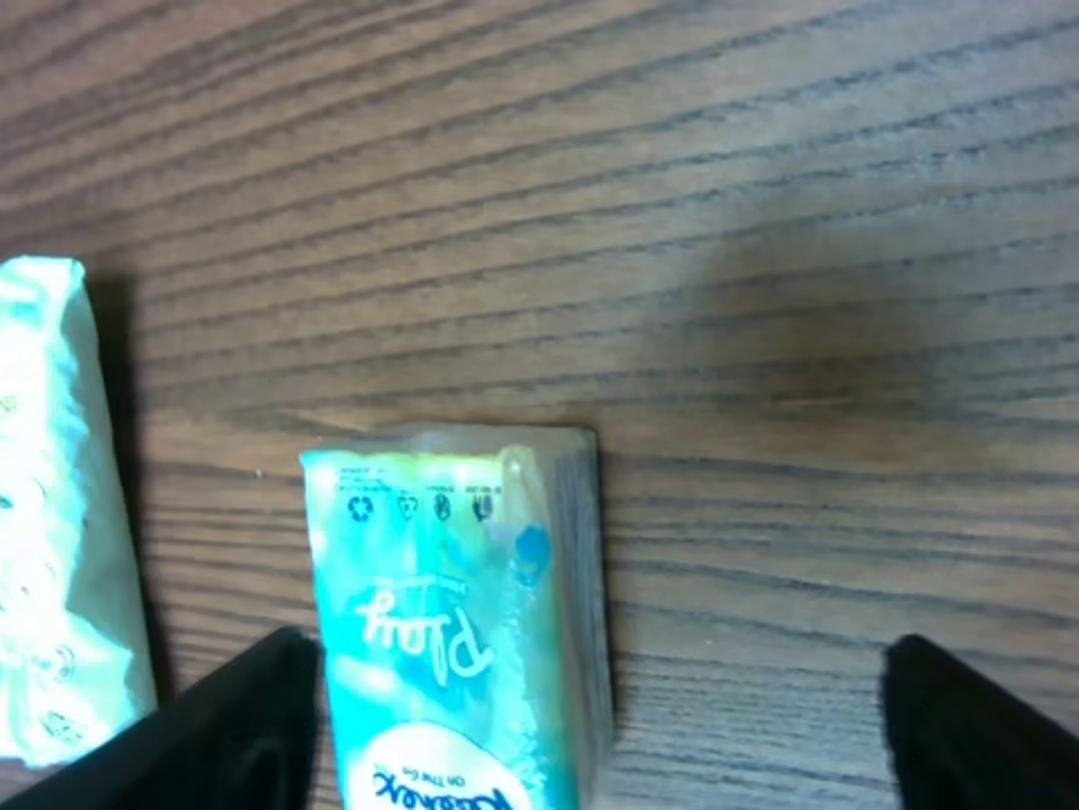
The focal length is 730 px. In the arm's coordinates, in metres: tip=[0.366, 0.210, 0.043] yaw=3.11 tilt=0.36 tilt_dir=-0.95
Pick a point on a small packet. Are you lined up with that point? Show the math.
Small packet: at (455, 536)
Where the gripper would land: (679, 543)
Offset right in the picture ≈ -0.032 m
Offset up in the picture ≈ 0.008 m
Picture right, in the arm's axes = (cos(yaw), sin(yaw)) = (cos(3.11), sin(3.11)) = (-1.000, 0.032)
Picture up, in the arm's axes = (-sin(yaw), cos(yaw)) = (-0.032, -1.000)
Move = offset right * picture right + offset up * picture up = -0.032 * (-1.000, 0.032) + 0.008 * (-0.032, -1.000) = (0.032, -0.009) m
Goal = tip + move = (0.366, 0.210) + (0.032, -0.009) = (0.398, 0.201) m
Length of the move = sqrt(0.032^2 + (-0.009)^2) = 0.033 m
Lined up (within 0.02 m)? 0.033 >= 0.02, so no
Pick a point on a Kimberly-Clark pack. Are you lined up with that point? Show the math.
Kimberly-Clark pack: at (30, 676)
Where the gripper would land: (679, 543)
Offset right in the picture ≈ -0.147 m
Offset up in the picture ≈ -0.039 m
Picture right, in the arm's axes = (cos(yaw), sin(yaw)) = (cos(3.11), sin(3.11)) = (-1.000, 0.032)
Picture up, in the arm's axes = (-sin(yaw), cos(yaw)) = (-0.032, -1.000)
Move = offset right * picture right + offset up * picture up = -0.147 * (-1.000, 0.032) + (-0.039) * (-0.032, -1.000) = (0.148, 0.034) m
Goal = tip + move = (0.366, 0.210) + (0.148, 0.034) = (0.514, 0.244) m
Length of the move = sqrt(0.148^2 + 0.034^2) = 0.152 m
Lined up (within 0.02 m)? 0.152 >= 0.02, so no
